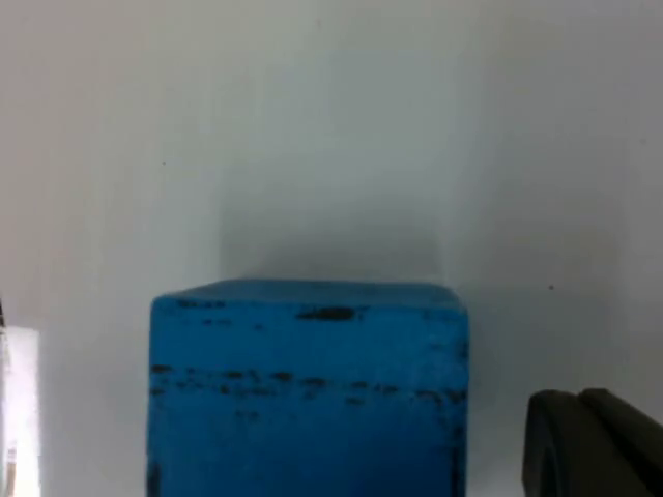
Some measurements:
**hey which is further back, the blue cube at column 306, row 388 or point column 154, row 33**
Point column 154, row 33

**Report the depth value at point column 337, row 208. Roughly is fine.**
Approx. 0.15 meters

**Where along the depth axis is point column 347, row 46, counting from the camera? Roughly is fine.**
Approx. 0.15 meters

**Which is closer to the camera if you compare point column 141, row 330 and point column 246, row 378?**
Point column 246, row 378

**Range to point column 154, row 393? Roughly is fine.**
Approx. 0.10 meters

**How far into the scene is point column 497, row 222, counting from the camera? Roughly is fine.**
Approx. 0.14 meters

